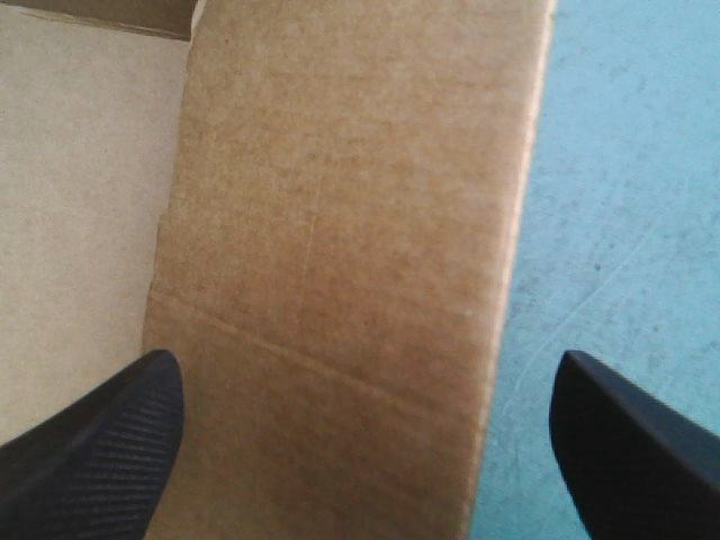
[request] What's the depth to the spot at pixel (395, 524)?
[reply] approximately 10.8 cm
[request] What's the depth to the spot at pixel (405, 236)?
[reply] approximately 11.0 cm
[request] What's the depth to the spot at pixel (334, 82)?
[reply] approximately 12.2 cm
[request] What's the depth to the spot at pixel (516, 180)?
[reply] approximately 9.8 cm
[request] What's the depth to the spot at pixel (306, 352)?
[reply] approximately 12.3 cm
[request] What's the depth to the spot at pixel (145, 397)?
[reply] approximately 10.3 cm
